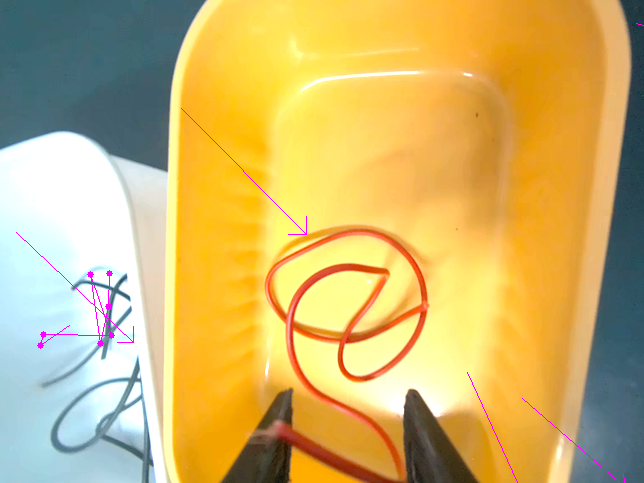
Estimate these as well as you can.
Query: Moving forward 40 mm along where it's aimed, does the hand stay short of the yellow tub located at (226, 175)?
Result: Yes.
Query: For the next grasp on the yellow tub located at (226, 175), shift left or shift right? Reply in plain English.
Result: The yellow tub located at (226, 175) is positioned to the gripper's left.
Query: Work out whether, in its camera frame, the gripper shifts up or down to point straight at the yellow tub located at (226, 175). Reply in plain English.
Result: In my own camera frame, to point at the yellow tub located at (226, 175) I have to go up.
